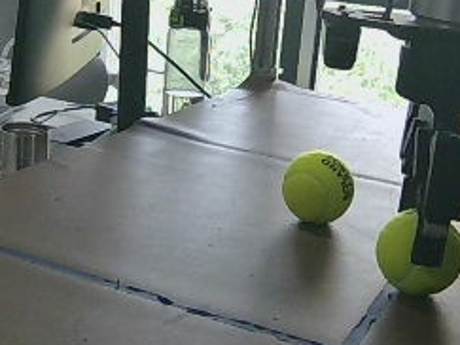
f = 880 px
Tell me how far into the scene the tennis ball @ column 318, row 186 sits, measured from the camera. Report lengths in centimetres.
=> 79.9
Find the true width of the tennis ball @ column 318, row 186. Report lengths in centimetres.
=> 6.4
